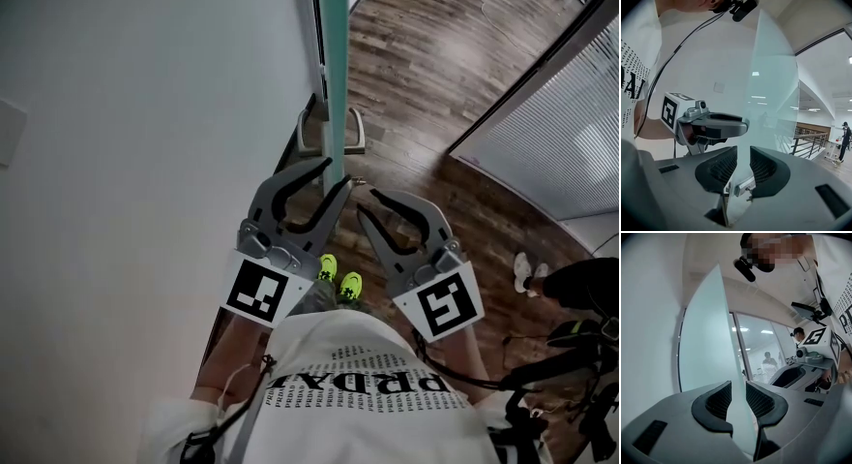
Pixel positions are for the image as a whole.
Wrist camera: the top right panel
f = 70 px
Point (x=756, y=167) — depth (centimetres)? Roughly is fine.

I'd say 8 cm.

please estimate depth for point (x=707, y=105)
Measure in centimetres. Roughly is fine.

Somewhere near 58 cm.

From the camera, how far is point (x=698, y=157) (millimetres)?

The camera is 67 mm from point (x=698, y=157).

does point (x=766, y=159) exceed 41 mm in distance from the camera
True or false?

true

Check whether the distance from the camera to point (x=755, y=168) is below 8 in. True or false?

true

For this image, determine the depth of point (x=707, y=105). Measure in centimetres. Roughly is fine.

58 cm from the camera.

